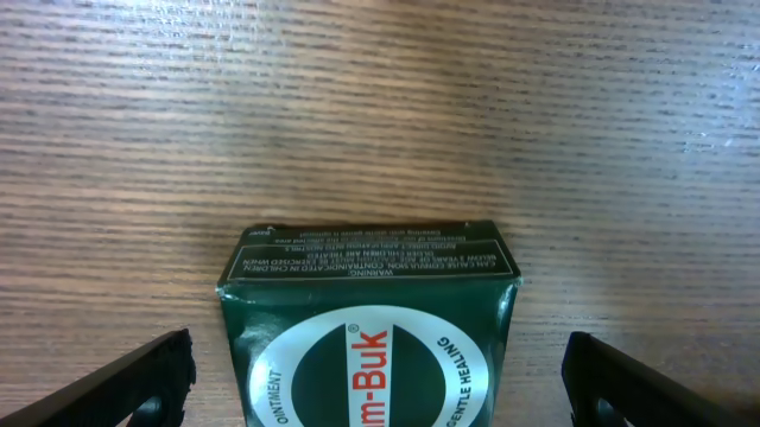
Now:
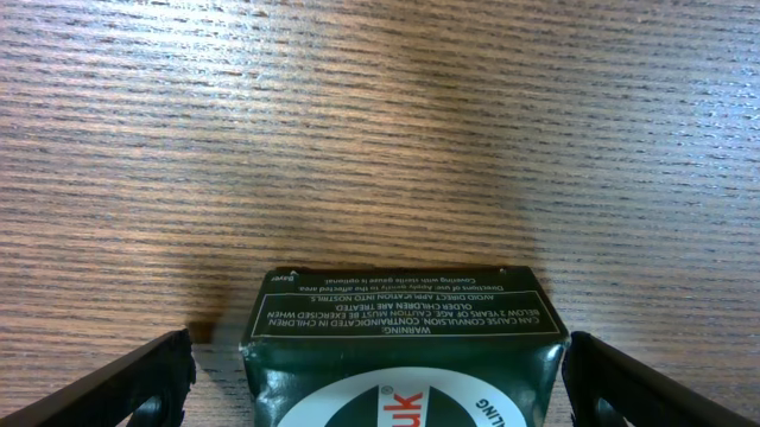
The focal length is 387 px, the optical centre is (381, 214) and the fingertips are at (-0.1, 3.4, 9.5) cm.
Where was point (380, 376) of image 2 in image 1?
[346, 314]
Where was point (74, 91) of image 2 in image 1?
[56, 55]
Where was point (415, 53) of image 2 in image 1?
[375, 14]
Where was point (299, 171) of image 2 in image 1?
[272, 130]
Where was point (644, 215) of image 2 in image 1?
[600, 170]
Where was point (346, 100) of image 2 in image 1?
[313, 60]
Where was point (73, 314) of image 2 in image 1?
[65, 273]
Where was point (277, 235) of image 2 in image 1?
[254, 193]
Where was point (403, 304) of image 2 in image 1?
[369, 252]
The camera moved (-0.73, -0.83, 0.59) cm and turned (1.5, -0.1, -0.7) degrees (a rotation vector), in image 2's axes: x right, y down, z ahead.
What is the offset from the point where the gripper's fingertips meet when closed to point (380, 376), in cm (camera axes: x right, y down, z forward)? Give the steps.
Match in image 1: (346, 314)
Lens distortion: small
With the camera's turn undone = (346, 314) rotated by (-1.5, 0.1, 0.7) degrees = (345, 324)
Parallax in y = 324 - 376 = -52 px
Pixels from centre = 324 - 214 = 110 px
Depth = (focal length * move down - pixels from centre * move ahead) / parallax = (387 * (-0.83) - 110 * 0.59) / (-52) = (-321.21 - 64.9) / (-52) = -386.11 / (-52) = 7.4 cm
Right of the camera = (x - centre x) * depth / focal length = (380 - 381) * 7.4 / 387 = 0.0 cm
Down from the camera = (y - centre y) * depth / focal length = (376 - 214) * 7.4 / 387 = 3.1 cm
Offset = (right, down, depth) - fingertips = (0.0, 3.1, 7.4) - (-0.1, 3.4, 9.5) = (0.1, -0.3, -2.1) cm
Would the fingertips close on that exact spot? maybe
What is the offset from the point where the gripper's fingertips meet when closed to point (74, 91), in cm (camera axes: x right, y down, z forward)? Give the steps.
Match in image 1: (56, 55)
Lens distortion: small
With the camera's turn undone = (56, 55) rotated by (-1.5, 0.1, 0.7) degrees = (62, 63)
Parallax in y = 63 - 91 = -28 px
Pixels from centre = 63 - 214 = -151 px
Depth = (focal length * move down - pixels from centre * move ahead) / parallax = (387 * (-0.83) - (-151) * 0.59) / (-28) = (-321.21 - (-89.09)) / (-28) = -232.12 / (-28) = 8.3 cm
Right of the camera = (x - centre x) * depth / focal length = (74 - 381) * 8.3 / 387 = -6.6 cm
Down from the camera = (y - centre y) * depth / focal length = (91 - 214) * 8.3 / 387 = -2.6 cm
Offset = (right, down, depth) - fingertips = (-6.6, -2.6, 8.3) - (-0.1, 3.4, 9.5) = (-6.5, -6.0, -1.2) cm
Would the fingertips close on that exact spot? no
